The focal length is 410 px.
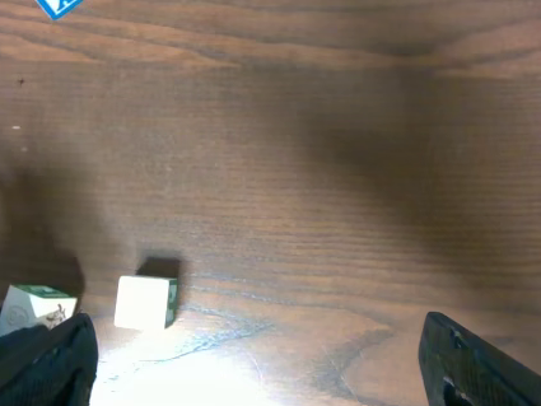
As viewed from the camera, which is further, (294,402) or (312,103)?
(312,103)

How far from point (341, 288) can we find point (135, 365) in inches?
5.74

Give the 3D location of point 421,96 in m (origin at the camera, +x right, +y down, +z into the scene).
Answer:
(0.108, -0.077, 0.300)

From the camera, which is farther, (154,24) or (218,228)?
(154,24)

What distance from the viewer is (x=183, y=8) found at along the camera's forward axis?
0.306 meters

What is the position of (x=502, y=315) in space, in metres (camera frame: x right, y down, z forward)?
(0.153, 0.074, 0.279)

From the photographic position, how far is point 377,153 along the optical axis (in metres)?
0.293

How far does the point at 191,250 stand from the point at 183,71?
130mm

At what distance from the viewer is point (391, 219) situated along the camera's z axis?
286 mm

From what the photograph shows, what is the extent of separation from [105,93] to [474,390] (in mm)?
293

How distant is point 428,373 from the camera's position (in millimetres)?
94

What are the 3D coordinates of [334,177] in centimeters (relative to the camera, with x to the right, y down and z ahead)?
(4.4, -1.8, 29.0)

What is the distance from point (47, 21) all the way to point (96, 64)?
0.053 metres

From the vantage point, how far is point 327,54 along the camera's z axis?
0.303 m

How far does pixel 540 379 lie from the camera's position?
67 millimetres

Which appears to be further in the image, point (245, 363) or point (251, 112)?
point (251, 112)

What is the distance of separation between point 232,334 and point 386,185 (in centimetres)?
14.6

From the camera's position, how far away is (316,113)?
11.66 inches

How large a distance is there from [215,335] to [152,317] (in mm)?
49

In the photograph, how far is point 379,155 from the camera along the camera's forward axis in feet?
0.960

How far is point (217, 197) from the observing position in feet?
0.937
